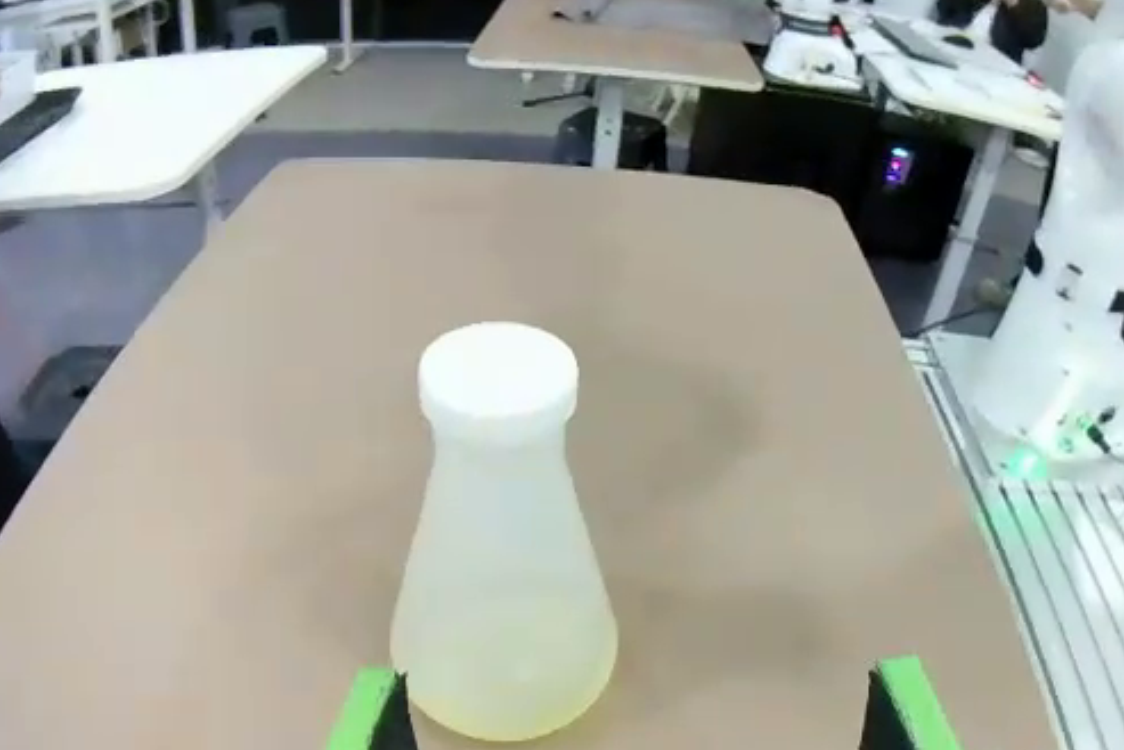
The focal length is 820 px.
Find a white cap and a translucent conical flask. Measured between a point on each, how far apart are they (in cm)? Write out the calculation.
White cap: at (495, 381), depth: about 25.4 cm
Translucent conical flask: at (505, 639), depth: about 30.2 cm
Offset in the image plane: about 9.2 cm
Depth offset = 30.2 - 25.4 = 4.8 cm
Total distance = sqrt(offset in the image plane^2 + depth offset^2) = sqrt(9.2^2 + 4.8^2) = 10.4 cm
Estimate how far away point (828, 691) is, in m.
0.38
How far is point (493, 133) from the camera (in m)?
3.30
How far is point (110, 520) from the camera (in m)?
0.41
